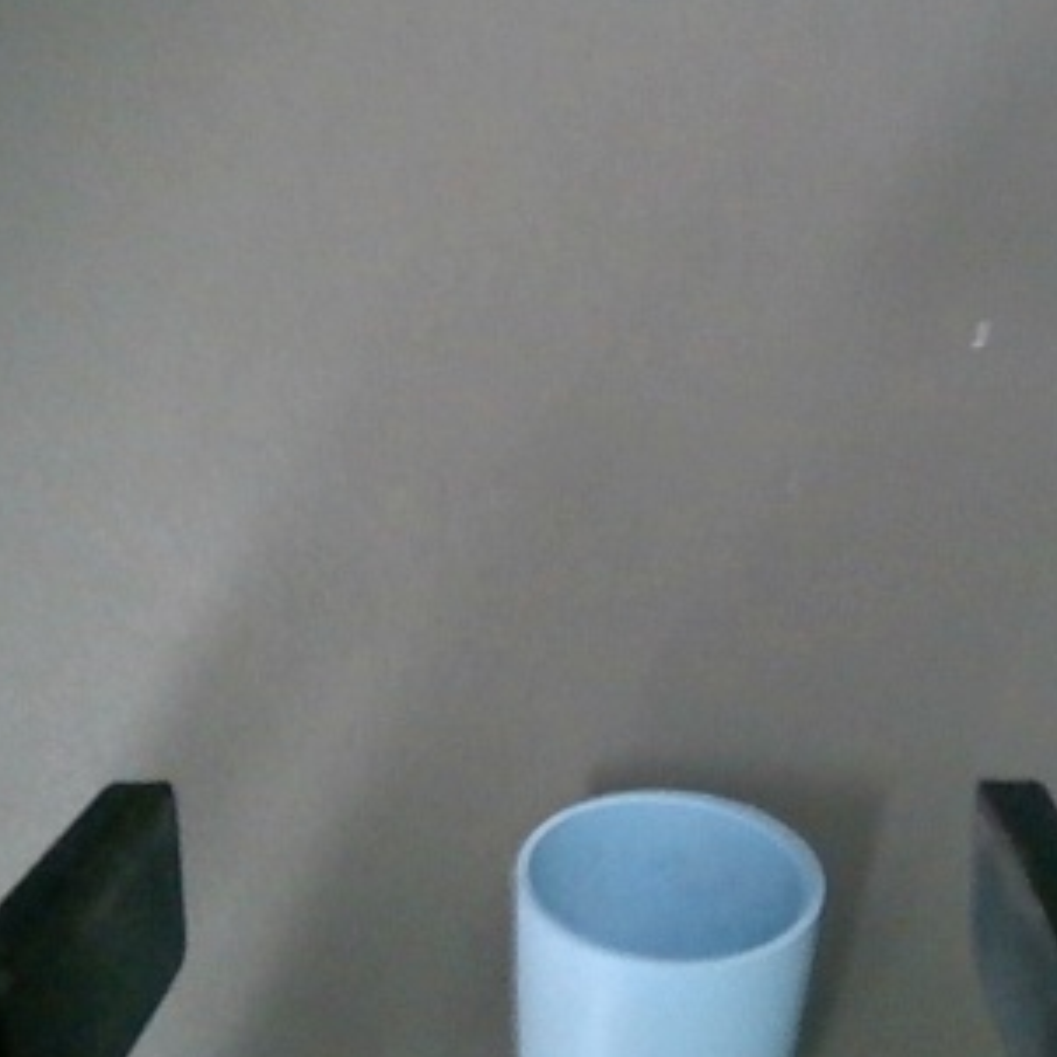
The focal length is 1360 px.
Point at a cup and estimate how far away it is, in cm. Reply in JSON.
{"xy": [666, 995], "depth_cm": 31.5}
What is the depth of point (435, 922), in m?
0.393
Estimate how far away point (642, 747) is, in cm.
38.6
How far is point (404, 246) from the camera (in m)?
0.376
